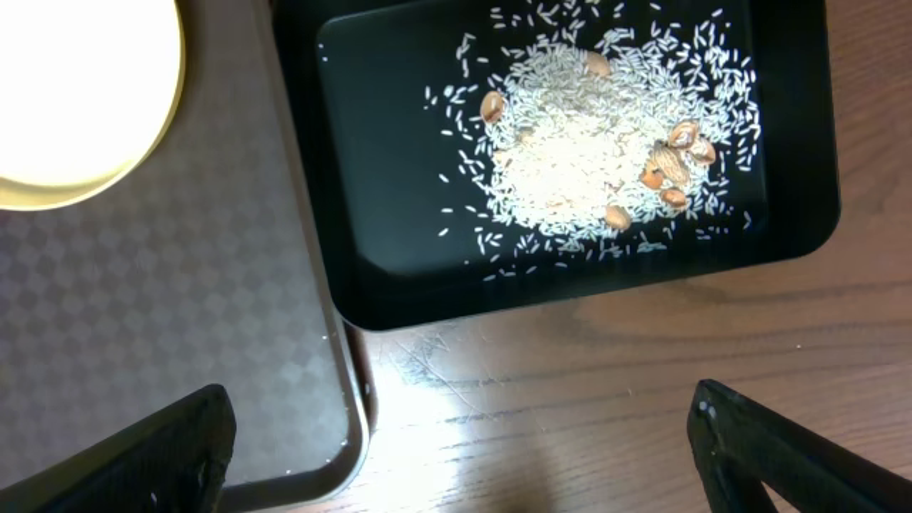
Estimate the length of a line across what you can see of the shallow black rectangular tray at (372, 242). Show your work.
Real span ≈ 28.1 cm
Opposite edges: (304, 167), (833, 127)
Span in the image = √((833 - 304)² + (167 - 127)²) = 531 px
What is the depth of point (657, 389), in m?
0.29
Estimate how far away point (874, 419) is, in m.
0.30
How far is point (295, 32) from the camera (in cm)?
25.0
